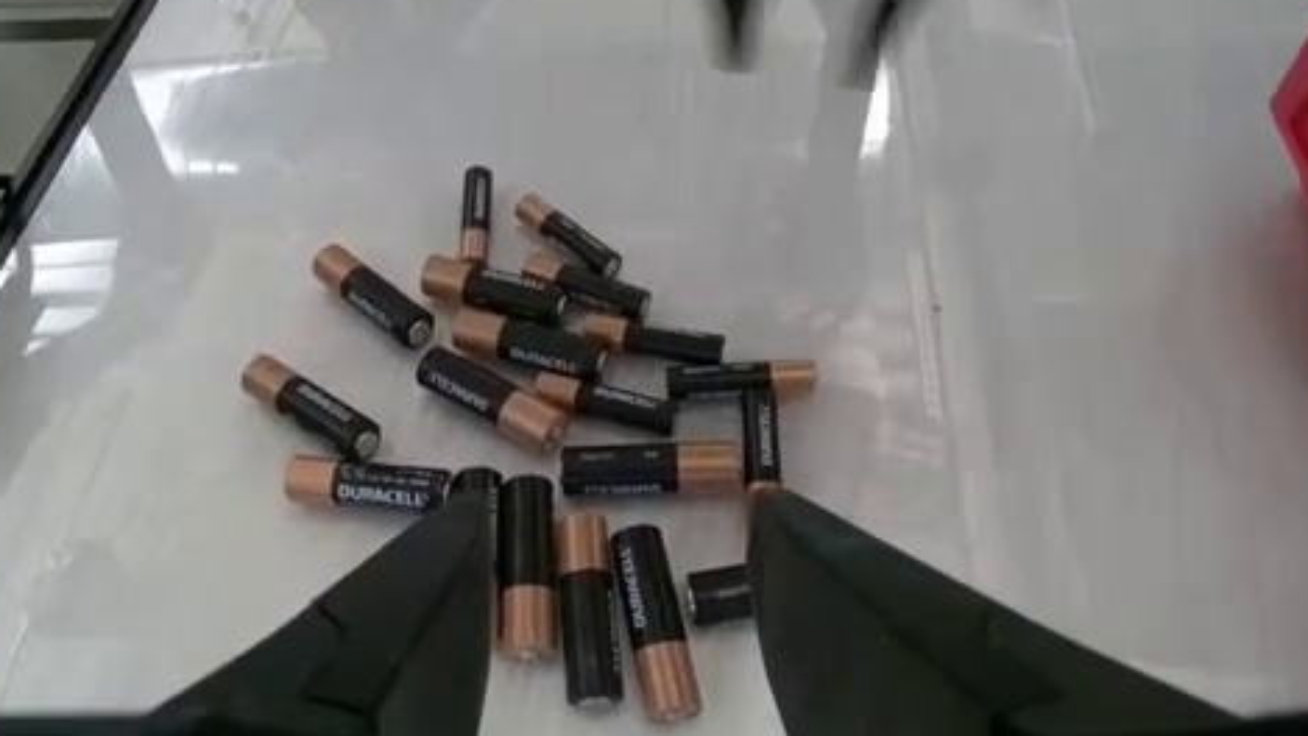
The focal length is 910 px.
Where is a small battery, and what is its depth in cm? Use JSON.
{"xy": [637, 545], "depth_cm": 23.4}
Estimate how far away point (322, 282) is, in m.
0.306
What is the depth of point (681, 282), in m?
0.295
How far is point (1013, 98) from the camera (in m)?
0.318
